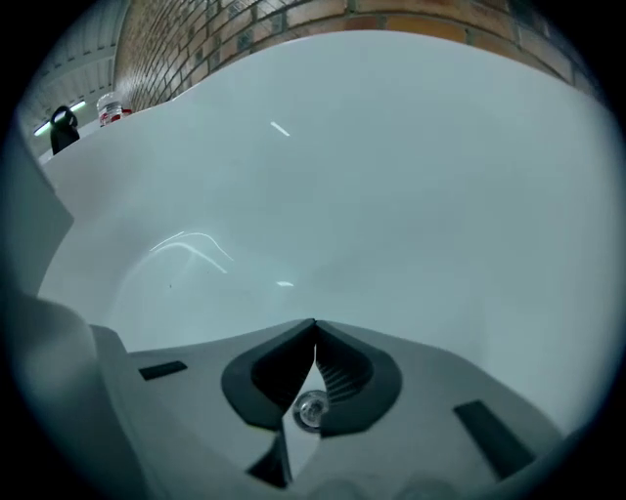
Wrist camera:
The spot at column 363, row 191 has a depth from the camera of 16.8 centimeters.
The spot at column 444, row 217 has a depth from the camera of 12.4 centimeters.
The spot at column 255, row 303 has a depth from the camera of 27.6 centimeters.
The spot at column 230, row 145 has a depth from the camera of 23.0 centimeters.
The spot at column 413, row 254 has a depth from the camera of 15.3 centimeters.
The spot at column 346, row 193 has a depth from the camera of 18.0 centimeters.
